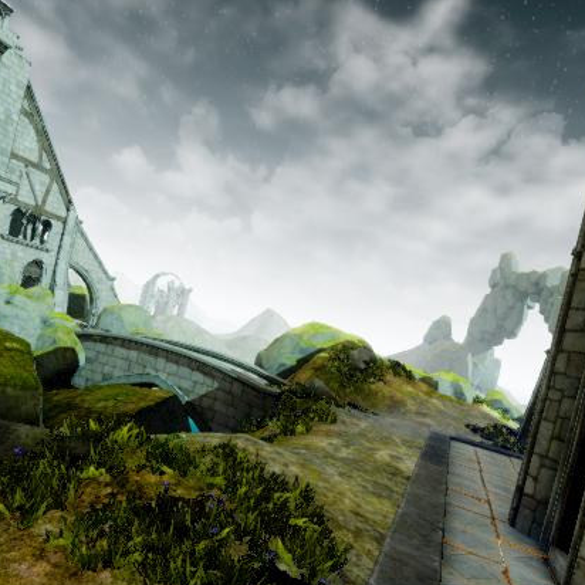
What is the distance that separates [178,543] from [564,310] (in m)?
7.69

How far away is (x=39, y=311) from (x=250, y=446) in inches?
690

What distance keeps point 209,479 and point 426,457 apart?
7760mm

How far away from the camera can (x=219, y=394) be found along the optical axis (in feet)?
62.4

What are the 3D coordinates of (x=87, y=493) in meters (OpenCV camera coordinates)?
(-2.63, 2.58, 5.43)

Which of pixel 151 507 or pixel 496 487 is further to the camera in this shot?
pixel 496 487

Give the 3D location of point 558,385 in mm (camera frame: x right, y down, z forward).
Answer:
(4676, 1692, 8311)

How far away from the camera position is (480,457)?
47.7ft

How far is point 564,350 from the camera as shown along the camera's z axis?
842 centimetres

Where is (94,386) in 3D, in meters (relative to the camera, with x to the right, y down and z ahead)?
(-5.02, 2.41, 10.97)

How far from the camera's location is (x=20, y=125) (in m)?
24.7

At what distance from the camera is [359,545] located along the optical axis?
19.9 ft

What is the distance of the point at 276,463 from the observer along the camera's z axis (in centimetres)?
776

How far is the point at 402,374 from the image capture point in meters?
24.9

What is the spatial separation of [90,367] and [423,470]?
17.1 metres

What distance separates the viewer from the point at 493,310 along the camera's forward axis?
76119mm

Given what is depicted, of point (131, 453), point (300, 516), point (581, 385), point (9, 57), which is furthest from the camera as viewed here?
point (9, 57)

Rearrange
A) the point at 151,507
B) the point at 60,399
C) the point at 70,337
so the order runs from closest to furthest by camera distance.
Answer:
the point at 151,507, the point at 60,399, the point at 70,337

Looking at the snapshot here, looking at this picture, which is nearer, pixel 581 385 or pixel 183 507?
pixel 183 507

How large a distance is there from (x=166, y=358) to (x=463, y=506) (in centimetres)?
1458

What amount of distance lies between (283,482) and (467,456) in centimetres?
977

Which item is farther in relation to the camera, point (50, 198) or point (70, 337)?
point (50, 198)

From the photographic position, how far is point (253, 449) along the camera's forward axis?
7.97 metres
